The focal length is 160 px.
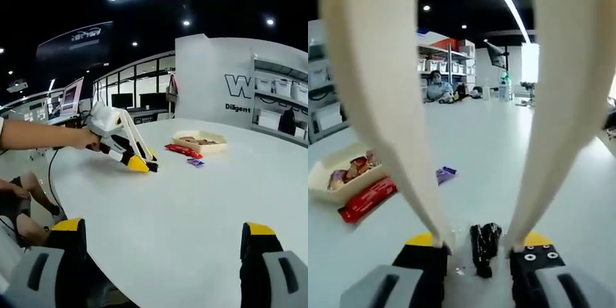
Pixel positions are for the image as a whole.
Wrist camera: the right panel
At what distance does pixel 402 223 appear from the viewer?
0.15 metres

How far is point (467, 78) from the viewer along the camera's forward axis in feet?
13.15

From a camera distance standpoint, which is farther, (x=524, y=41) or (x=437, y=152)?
(x=524, y=41)

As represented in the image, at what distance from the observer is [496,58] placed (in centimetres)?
176.9

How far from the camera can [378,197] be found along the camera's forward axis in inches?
6.58

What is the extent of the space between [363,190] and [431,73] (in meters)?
2.58

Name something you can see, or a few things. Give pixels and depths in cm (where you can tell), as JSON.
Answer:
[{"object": "small purple sweet", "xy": [445, 175], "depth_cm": 21.4}, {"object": "cream container", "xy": [318, 178]}, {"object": "small black wrapped food", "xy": [485, 248], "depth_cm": 10.7}, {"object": "red packet", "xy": [367, 199], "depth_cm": 15.8}]

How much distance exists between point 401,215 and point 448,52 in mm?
3704

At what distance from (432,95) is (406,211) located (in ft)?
7.59

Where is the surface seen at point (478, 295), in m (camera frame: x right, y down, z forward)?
(0.008, 0.097, 0.078)

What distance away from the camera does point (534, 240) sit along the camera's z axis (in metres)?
0.08

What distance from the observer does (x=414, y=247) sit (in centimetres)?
8.2

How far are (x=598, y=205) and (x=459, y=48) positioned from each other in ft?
16.07

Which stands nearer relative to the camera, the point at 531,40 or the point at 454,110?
the point at 454,110

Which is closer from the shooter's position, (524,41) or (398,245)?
(398,245)

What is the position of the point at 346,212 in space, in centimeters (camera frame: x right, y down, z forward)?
(-13.3, 6.3, 13.6)

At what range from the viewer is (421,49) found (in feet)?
8.17

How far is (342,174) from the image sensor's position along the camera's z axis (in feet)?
0.64
